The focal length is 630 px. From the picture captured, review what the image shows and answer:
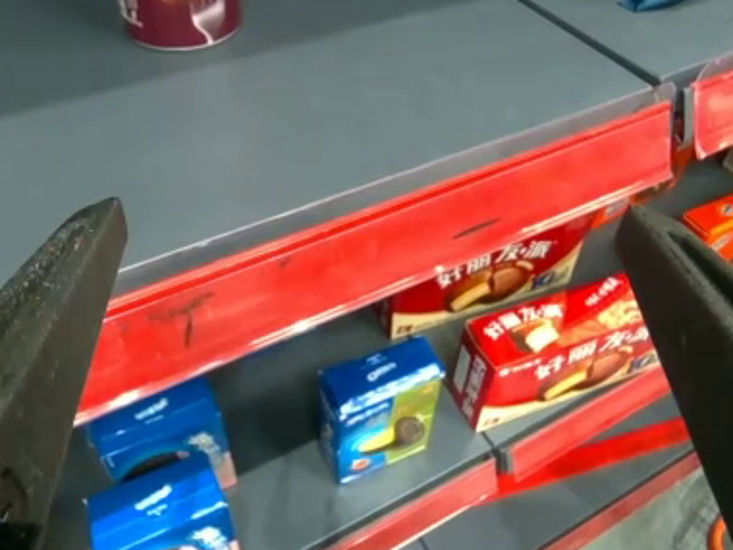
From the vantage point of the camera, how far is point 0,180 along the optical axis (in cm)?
24.3

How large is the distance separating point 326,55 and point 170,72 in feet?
0.25

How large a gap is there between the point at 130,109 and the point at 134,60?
4.3cm

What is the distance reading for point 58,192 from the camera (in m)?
0.24

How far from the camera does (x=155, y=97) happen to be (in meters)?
0.28

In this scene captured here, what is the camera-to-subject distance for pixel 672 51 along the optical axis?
33.0cm

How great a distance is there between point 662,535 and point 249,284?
3.276 ft

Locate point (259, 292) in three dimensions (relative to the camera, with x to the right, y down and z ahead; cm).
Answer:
(-3.9, 0.6, 23.0)

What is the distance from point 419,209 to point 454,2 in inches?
6.57

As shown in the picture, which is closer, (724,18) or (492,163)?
(492,163)

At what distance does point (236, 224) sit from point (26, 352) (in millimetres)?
150

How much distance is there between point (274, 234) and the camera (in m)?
0.23

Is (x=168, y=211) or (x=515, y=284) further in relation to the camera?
(x=515, y=284)

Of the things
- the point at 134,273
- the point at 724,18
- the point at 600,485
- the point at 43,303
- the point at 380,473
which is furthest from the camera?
the point at 600,485

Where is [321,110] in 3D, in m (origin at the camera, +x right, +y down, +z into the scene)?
(-0.021, -0.073, 0.281)

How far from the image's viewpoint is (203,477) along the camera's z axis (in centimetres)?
43.8

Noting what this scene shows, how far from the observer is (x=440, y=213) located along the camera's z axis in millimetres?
259

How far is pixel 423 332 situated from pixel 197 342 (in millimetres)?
462

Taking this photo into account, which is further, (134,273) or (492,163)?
(492,163)

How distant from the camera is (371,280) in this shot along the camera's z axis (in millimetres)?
252

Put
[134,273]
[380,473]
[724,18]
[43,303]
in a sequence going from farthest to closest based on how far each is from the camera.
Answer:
[380,473] → [724,18] → [134,273] → [43,303]

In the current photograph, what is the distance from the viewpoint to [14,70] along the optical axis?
0.968 ft

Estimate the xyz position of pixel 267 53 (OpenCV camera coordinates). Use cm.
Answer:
(-5.0, -11.1, 31.4)
